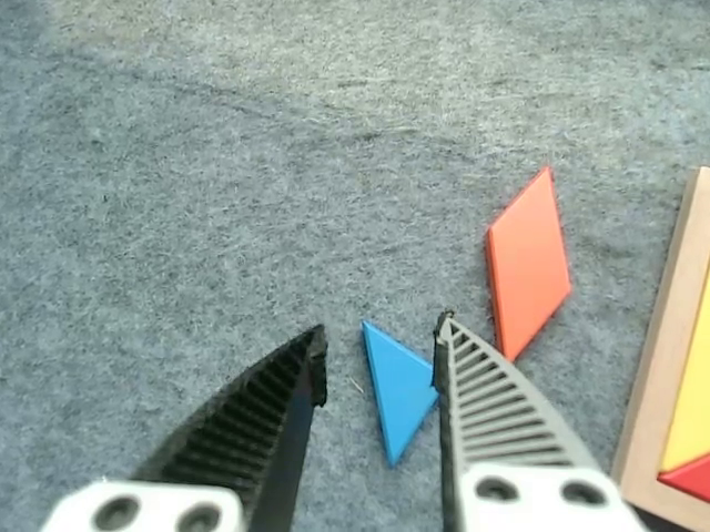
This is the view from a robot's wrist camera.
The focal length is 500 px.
Camera-to-pixel (172, 238) range (centimeters)?
19.1
How far into the scene is pixel (525, 258), counting from the camera (centimeters)?
17.3
Is pixel (676, 226) nearer the camera than pixel (599, 489) is?
no
